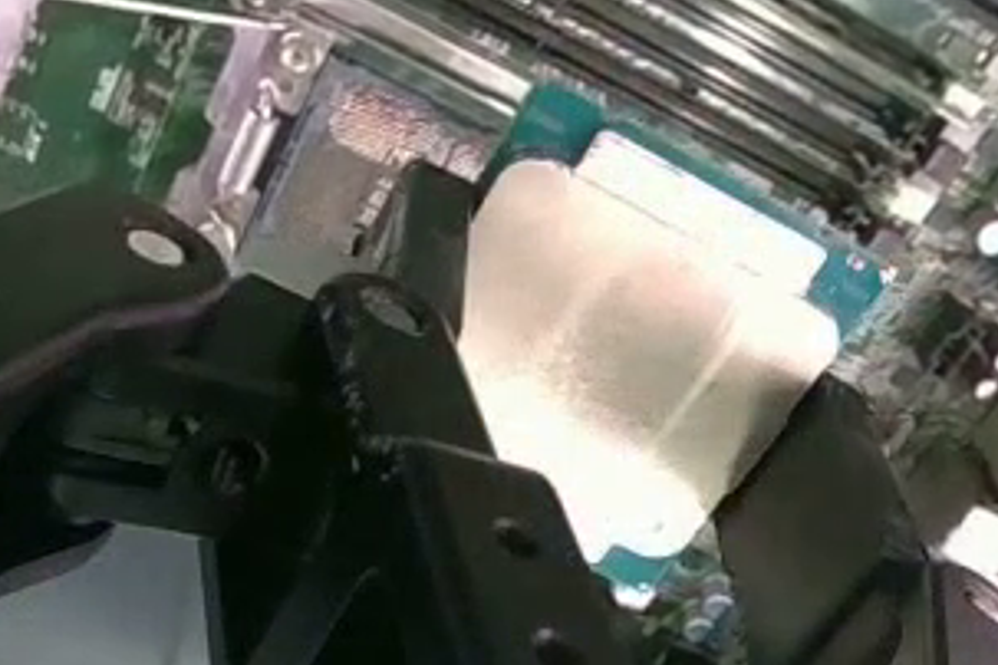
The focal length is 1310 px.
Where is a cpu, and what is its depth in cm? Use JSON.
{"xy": [643, 350], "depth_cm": 14.5}
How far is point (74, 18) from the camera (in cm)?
26.0
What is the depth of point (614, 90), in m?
0.267
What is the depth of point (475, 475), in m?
0.090
